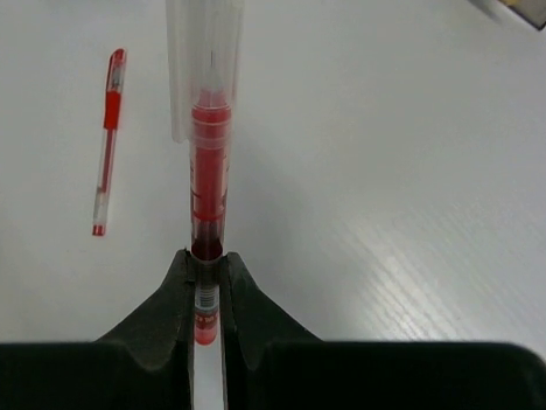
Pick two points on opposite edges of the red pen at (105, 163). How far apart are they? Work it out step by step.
Physical size ≈ 15.0 cm
Edge pixels: (98, 235), (118, 50)
Apparent size = √((118 − 98)² + (235 − 50)²) = 186 px
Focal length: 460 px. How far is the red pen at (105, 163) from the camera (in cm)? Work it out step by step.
Distance from the camera = focal length × physical size ÷ apparent size = 460 × 15.0 ÷ 186 = 37.1 cm
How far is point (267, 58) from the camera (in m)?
0.338
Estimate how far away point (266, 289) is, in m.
0.312
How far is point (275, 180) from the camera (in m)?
0.322
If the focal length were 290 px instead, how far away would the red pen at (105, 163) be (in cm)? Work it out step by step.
Distance from the camera = focal length × physical size ÷ apparent size = 290 × 15.0 ÷ 186 = 23.4 cm
